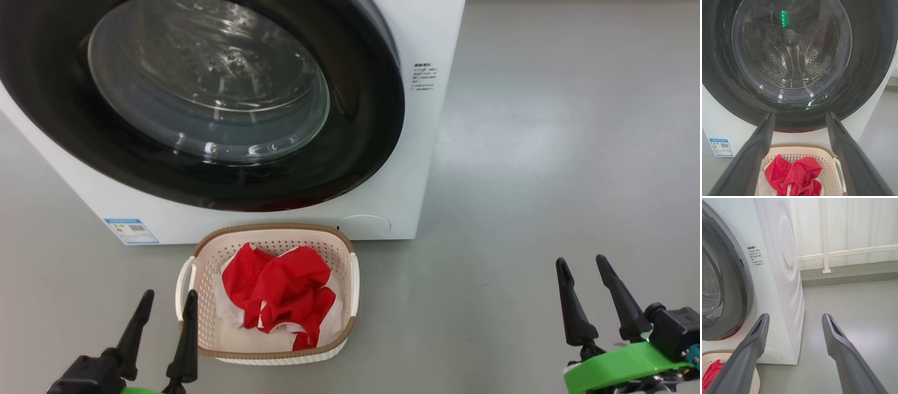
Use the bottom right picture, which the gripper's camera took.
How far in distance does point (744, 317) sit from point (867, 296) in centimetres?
97.1

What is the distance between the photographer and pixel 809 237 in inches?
52.91

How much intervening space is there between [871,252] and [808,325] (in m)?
0.946

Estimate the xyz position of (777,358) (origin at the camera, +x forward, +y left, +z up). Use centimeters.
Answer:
(57.7, 10.0, -27.8)

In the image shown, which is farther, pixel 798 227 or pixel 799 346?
pixel 798 227

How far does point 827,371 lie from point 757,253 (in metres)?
0.553

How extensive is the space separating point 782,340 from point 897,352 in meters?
0.540

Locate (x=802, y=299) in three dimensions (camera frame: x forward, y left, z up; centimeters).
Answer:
(87.1, -1.2, -2.4)

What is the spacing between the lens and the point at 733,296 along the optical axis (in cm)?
38.2

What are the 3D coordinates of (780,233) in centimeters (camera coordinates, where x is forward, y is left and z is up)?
(47.1, 6.7, 21.2)

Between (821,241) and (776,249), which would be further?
(821,241)

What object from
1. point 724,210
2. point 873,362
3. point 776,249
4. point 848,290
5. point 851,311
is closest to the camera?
point 724,210

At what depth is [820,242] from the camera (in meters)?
1.352

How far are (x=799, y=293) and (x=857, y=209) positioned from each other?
95.4 centimetres

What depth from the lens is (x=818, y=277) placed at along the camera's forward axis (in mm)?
1343

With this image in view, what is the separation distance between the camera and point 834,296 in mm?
1156

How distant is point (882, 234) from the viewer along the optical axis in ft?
4.130

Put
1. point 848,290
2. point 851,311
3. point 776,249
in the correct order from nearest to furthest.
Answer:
point 776,249
point 851,311
point 848,290

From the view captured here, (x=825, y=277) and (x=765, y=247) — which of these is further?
(x=825, y=277)

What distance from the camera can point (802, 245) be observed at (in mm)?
1388

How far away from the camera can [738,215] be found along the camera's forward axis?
320mm

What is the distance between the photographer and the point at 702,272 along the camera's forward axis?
1.383 ft

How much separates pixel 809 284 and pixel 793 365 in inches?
34.48
